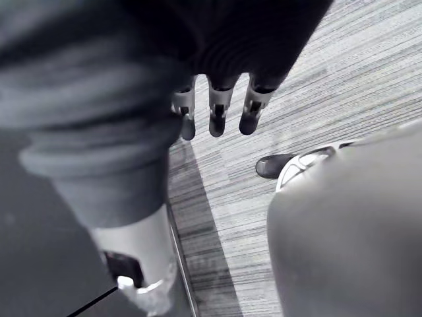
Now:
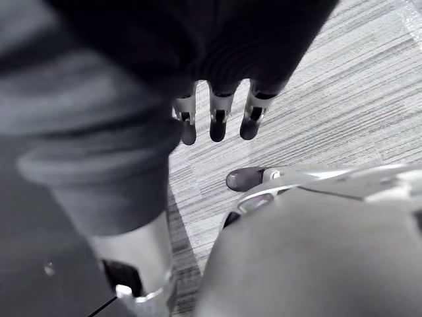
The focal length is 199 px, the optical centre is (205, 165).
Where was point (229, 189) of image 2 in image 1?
[257, 175]
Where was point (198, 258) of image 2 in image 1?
[223, 240]
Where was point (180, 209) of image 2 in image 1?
[207, 192]
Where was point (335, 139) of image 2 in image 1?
[379, 127]
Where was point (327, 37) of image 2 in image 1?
[377, 16]
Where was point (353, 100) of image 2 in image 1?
[402, 85]
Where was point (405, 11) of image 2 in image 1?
out of view
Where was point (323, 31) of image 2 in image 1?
[373, 10]
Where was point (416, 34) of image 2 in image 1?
out of view
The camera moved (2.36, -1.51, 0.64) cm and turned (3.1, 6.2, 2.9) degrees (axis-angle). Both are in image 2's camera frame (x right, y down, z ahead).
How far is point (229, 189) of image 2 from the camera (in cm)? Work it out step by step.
Match in image 1: (257, 175)
Lens distortion: small
Corrected for the turn = (257, 175) rotated by (-3.1, -6.2, -2.9) degrees = (235, 183)
Shift in x = 235 - 229 = 6 px, too small to triangulate
Depth by eye ≈ 61.2 cm
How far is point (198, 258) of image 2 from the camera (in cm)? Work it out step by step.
Match in image 1: (223, 240)
Lens distortion: small
Corrected for the turn = (223, 240) rotated by (-3.1, -6.2, -2.9) degrees = (206, 252)
Shift in x = 206 - 198 = 8 px, too small to triangulate
Depth by eye ≈ 61.7 cm
